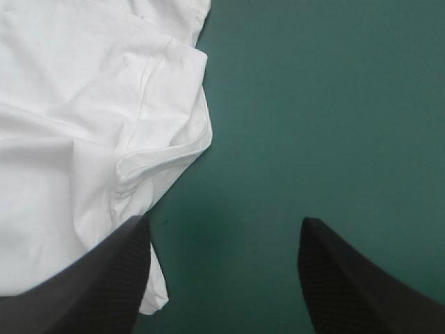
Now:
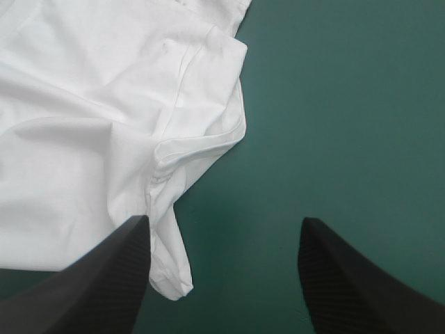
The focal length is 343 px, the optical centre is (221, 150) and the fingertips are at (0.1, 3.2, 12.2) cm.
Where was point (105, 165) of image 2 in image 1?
[70, 183]
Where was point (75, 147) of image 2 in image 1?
[38, 167]
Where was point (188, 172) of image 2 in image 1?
[156, 184]
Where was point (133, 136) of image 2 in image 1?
[95, 152]
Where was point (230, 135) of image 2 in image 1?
[196, 144]
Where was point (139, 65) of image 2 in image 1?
[100, 80]
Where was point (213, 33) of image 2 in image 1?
[173, 44]
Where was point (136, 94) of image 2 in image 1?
[98, 109]
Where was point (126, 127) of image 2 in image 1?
[88, 144]
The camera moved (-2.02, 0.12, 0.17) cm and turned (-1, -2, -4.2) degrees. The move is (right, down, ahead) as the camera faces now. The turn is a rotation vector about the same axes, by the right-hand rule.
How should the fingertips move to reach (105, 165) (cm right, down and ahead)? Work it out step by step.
Match in image 1: (70, 183)
Lens distortion: small
Corrected for the turn = (70, 183) rotated by (1, 2, 4.2) degrees = (83, 166)
Disparity in x = 83 - 105 = -22 px
Pixels from centre = 83 - 221 = -138 px
Depth = (focal length × move right - pixels from centre × move ahead) / disparity = (343 × (-2.02) - (-138) × 0.17) / (-22) = (-692.86 - (-23.46)) / (-22) = -669.4 / (-22) = 30.4 cm
Right of the camera = (x - centre x) × depth / focal length = (105 - 221) × 30.4 / 343 = -10.3 cm
Down from the camera = (y - centre y) × depth / focal length = (165 - 150) × 30.4 / 343 = 1.3 cm
From the fingertips = (right, down, depth) - fingertips = (-10.3, 1.3, 30.4) - (0.1, 3.2, 12.2) = (-10.4, -1.9, 18.2) cm
If I closed now, would that point be between the fingertips? no
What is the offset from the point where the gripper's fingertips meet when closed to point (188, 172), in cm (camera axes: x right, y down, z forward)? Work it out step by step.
Match in image 1: (156, 184)
Lens distortion: small
Corrected for the turn = (156, 184) rotated by (1, 2, 4.2) degrees = (166, 173)
Disparity in x = 166 - 188 = -22 px
Pixels from centre = 166 - 221 = -55 px
Depth = (focal length × move right - pixels from centre × move ahead) / disparity = (343 × (-2.02) - (-55) × 0.17) / (-22) = (-692.86 - (-9.35)) / (-22) = -683.51 / (-22) = 31.1 cm
Right of the camera = (x - centre x) × depth / focal length = (188 - 221) × 31.1 / 343 = -3.0 cm
Down from the camera = (y - centre y) × depth / focal length = (172 - 150) × 31.1 / 343 = 2.0 cm
From the fingertips = (right, down, depth) - fingertips = (-3.0, 2.0, 31.1) - (0.1, 3.2, 12.2) = (-3.1, -1.2, 18.9) cm
If I closed now, would that point be between the fingertips? no
